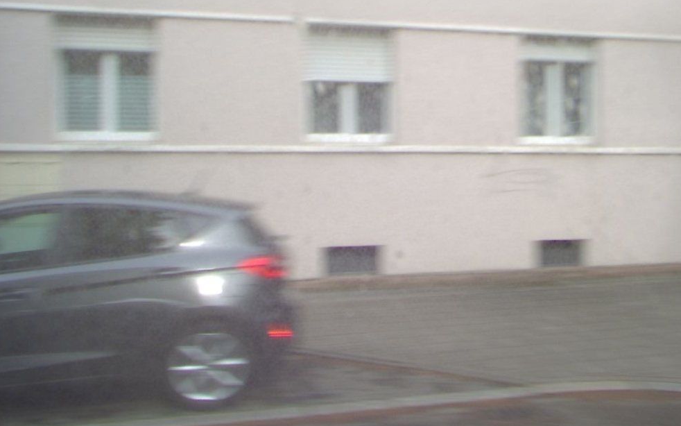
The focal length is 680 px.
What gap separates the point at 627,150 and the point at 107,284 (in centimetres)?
779

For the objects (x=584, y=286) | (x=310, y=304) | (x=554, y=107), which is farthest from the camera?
(x=554, y=107)

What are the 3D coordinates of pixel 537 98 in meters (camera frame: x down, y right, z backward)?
(-1.67, 2.98, -10.09)

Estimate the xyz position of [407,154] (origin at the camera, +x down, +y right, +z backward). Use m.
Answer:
(-0.76, 0.91, -9.08)

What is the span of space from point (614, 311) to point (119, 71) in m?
6.70

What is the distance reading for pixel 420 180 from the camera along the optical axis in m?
9.14

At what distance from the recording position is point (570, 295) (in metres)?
8.43

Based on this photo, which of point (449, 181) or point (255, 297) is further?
point (449, 181)

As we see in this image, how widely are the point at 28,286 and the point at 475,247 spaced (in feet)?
20.3

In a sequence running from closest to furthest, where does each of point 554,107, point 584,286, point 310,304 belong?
point 310,304, point 584,286, point 554,107

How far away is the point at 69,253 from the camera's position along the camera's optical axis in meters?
4.60

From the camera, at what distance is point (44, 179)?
27.2 feet

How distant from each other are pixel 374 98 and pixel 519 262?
118 inches

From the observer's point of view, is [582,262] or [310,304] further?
[582,262]

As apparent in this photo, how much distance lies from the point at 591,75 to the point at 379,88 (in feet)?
10.3

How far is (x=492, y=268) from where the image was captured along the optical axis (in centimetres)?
936

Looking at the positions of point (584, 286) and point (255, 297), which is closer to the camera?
point (255, 297)

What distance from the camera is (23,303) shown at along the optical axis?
444 centimetres

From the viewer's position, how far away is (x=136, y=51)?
860 cm

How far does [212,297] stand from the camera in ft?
15.3

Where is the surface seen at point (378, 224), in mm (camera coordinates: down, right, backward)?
(139, 520, -9047)

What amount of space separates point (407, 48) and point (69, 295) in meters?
5.87

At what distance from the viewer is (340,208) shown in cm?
893
